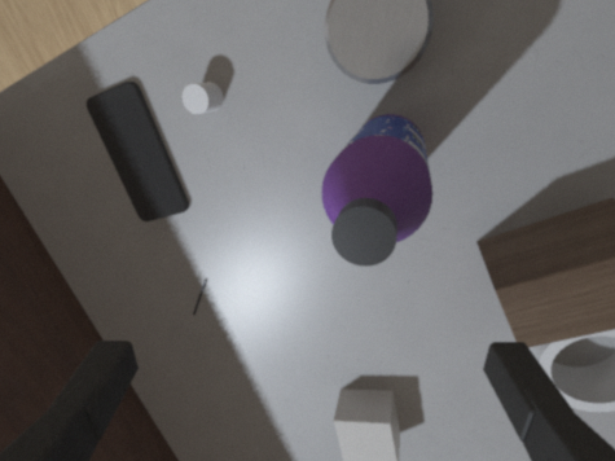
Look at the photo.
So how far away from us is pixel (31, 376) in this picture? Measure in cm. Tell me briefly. The camera is 49.8cm from pixel (31, 376).
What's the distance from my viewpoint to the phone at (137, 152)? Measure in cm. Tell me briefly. Maybe 41.9cm.
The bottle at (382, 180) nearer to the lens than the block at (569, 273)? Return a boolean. true
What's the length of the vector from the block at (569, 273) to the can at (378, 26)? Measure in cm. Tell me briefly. Roughly 23.3cm.
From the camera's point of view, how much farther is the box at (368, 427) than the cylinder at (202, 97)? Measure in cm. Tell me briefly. Something like 8.5cm.
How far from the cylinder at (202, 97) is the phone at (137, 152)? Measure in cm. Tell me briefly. Looks like 11.9cm.
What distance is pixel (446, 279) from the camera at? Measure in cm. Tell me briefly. Pixel (446, 279) sits about 39.5cm away.
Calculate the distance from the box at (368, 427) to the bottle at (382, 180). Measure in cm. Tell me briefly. About 35.0cm apart.
